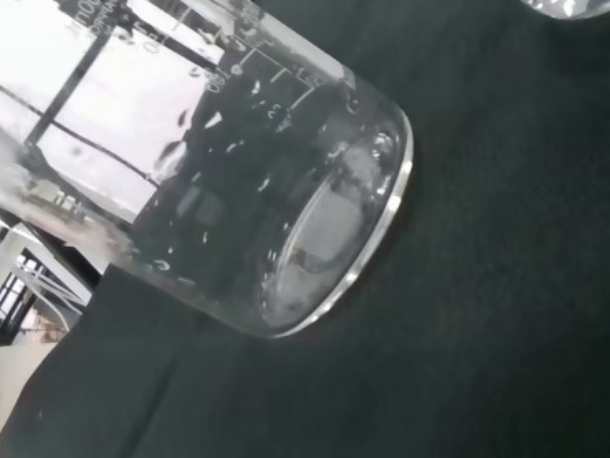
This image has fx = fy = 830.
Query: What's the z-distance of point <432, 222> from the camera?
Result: 6.1 in
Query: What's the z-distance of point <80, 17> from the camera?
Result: 5.9 in
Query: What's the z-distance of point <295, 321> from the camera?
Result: 7.0 in
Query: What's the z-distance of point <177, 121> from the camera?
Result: 6.2 in
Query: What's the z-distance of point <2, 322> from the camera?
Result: 113.6 in
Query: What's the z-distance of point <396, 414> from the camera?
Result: 5.1 in
